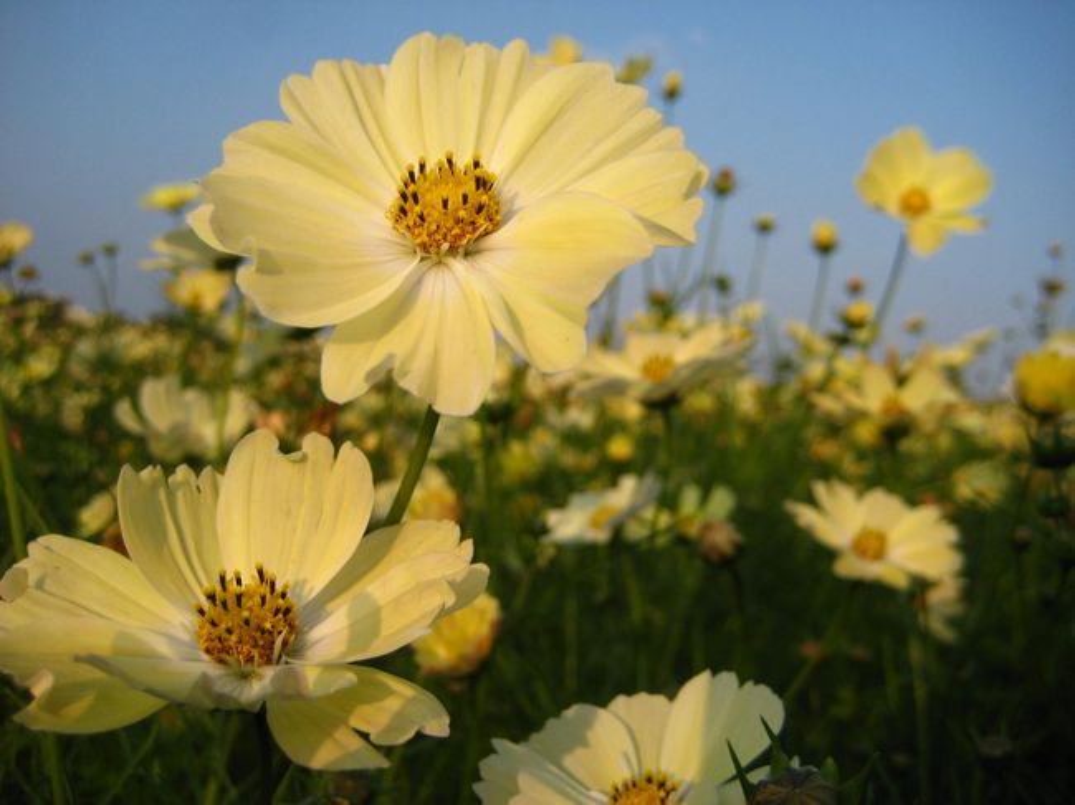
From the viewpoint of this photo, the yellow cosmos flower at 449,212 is 175 millimeters away.
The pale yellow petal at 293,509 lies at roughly 164 millimeters from the camera.
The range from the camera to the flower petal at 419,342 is 162 millimeters.
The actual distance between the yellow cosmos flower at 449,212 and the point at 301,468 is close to 39 millimeters.
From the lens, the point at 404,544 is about 159 millimeters away.
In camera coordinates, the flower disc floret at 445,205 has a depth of 175 millimeters.
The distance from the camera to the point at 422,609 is 147 millimeters.
